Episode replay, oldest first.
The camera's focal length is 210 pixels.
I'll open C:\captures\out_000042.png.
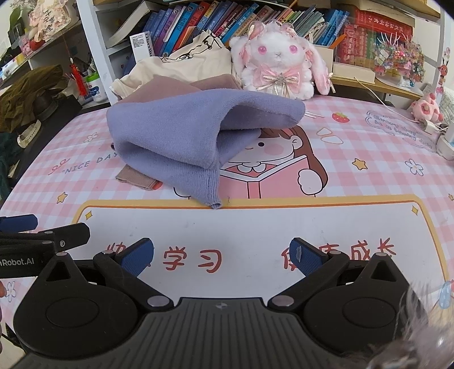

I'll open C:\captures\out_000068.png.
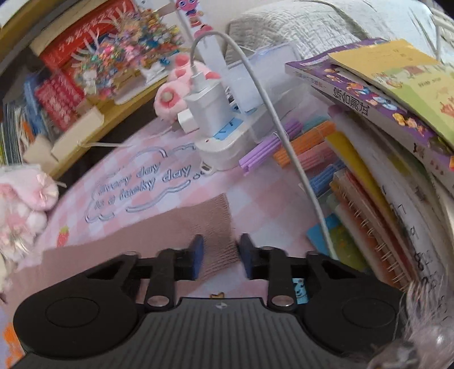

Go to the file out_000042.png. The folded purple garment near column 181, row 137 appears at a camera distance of 0.232 meters.
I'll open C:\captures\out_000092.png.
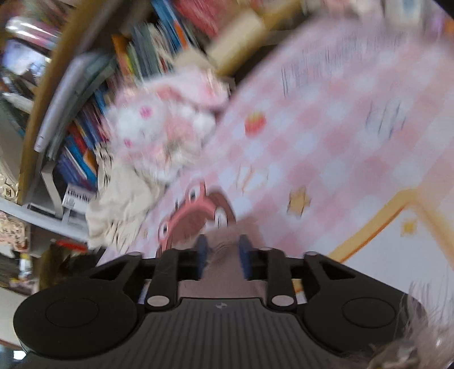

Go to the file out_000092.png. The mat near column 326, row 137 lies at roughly 0.196 meters from the camera.
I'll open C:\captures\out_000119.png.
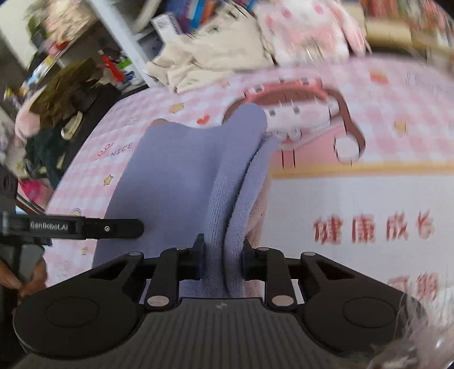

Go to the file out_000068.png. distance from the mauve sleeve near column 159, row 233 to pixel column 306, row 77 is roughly 0.192 meters
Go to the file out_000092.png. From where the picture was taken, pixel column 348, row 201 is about 0.160 meters away.
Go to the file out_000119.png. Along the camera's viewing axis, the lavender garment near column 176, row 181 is 0.180 meters out.
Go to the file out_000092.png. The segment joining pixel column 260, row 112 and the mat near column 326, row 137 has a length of 0.119 meters.
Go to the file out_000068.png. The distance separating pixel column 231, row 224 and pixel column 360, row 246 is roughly 0.106 meters.
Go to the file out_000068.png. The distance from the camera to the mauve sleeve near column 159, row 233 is 0.194 meters.
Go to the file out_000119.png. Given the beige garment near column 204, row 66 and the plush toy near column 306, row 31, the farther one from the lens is the beige garment.
